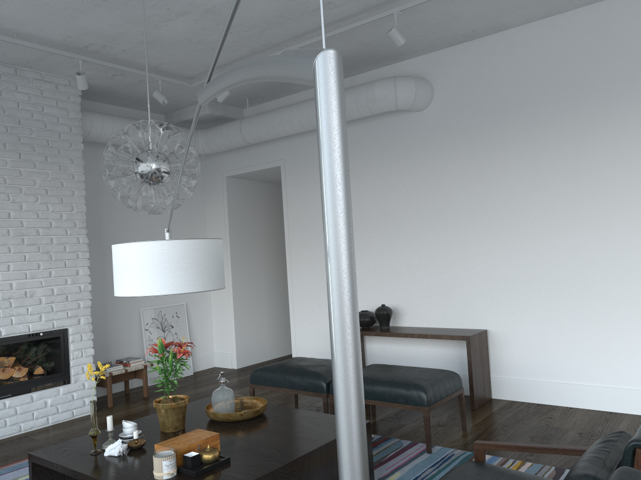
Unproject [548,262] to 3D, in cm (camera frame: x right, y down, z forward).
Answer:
(191, 19, 464)

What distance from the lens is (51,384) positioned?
16.6 ft

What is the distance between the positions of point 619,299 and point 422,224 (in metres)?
1.80

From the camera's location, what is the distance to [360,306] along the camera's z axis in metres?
5.81

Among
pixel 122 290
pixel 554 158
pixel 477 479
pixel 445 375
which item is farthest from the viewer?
pixel 554 158

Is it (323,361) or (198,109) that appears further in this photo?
(323,361)

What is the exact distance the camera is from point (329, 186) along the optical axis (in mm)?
425

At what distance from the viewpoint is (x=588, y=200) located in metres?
4.44

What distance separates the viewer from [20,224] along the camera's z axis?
4860 millimetres

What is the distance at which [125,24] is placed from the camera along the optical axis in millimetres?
4227

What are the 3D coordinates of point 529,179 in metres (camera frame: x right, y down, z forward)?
(1.78, -0.51, 4.72)

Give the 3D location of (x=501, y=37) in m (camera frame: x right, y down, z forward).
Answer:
(1.58, -1.77, 4.85)

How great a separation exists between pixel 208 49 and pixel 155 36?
0.50 m

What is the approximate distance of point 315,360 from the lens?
15.4ft

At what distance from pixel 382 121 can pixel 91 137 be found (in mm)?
2956

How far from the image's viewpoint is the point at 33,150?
499 centimetres

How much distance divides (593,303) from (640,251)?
1.74ft

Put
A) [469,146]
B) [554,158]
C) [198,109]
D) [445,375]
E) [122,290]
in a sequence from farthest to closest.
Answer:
[469,146] → [554,158] → [445,375] → [122,290] → [198,109]

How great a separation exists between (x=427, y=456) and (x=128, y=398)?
348 cm

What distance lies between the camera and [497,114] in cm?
488

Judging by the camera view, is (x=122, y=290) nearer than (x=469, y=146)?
Yes

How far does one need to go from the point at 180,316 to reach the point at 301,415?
12.5ft
